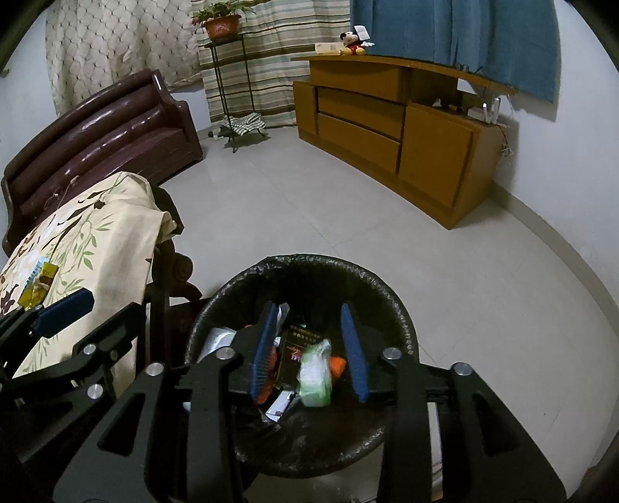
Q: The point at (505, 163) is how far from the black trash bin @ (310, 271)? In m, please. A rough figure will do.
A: I get 1.37 m.
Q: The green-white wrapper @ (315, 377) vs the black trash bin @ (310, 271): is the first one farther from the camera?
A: no
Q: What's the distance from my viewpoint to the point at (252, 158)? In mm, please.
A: The depth is 1628 mm.
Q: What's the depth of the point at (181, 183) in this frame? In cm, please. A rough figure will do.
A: I'd say 150 cm.
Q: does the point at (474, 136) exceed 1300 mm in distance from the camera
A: no
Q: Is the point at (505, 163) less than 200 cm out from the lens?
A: yes
